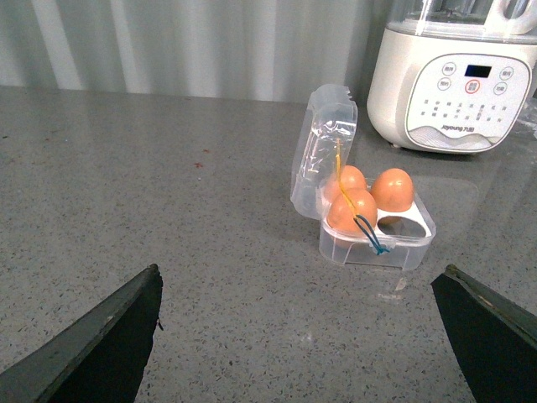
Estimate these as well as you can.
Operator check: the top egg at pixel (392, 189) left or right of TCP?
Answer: Right.
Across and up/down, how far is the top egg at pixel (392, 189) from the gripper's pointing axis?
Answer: Right: 106 millimetres and down: 71 millimetres.
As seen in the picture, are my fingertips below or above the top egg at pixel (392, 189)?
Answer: Below.
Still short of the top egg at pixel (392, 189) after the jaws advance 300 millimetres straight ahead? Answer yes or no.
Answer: No.
